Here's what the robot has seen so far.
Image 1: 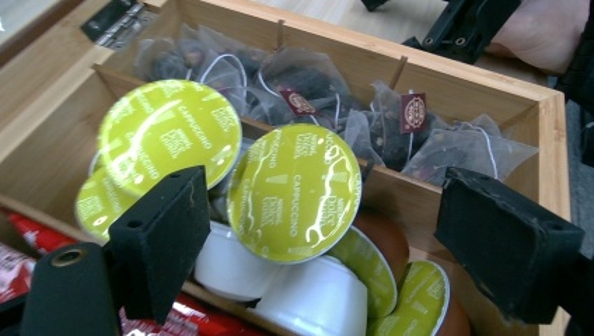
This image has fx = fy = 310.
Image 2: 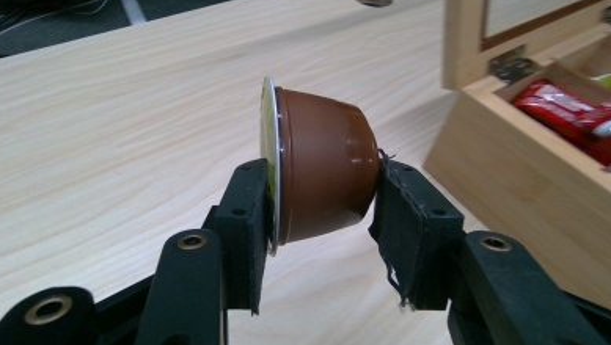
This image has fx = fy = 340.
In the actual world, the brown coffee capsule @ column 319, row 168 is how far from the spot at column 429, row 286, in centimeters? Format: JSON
{"estimate_cm": 3.8}
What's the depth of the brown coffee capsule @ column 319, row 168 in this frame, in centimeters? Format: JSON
{"estimate_cm": 8.9}
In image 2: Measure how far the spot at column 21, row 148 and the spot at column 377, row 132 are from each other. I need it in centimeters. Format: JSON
{"estimate_cm": 28.1}
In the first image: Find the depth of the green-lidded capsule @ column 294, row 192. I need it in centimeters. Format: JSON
{"estimate_cm": 11.2}
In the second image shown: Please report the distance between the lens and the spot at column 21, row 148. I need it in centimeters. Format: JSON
{"estimate_cm": 25.4}
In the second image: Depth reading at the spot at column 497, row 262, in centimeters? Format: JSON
{"estimate_cm": 6.4}
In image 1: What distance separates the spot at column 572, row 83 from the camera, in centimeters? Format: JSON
{"estimate_cm": 23.4}
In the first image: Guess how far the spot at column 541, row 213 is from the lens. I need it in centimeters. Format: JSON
{"estimate_cm": 6.4}
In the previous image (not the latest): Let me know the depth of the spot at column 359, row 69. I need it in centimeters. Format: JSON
{"estimate_cm": 17.1}
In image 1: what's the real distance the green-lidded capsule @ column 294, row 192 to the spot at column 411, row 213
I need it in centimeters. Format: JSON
{"estimate_cm": 6.4}
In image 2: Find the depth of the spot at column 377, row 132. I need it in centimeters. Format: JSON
{"estimate_cm": 28.5}
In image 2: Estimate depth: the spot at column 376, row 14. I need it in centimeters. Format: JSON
{"estimate_cm": 41.4}
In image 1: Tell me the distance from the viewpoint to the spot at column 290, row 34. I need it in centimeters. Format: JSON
{"estimate_cm": 17.1}
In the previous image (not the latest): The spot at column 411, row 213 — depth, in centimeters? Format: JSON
{"estimate_cm": 14.3}
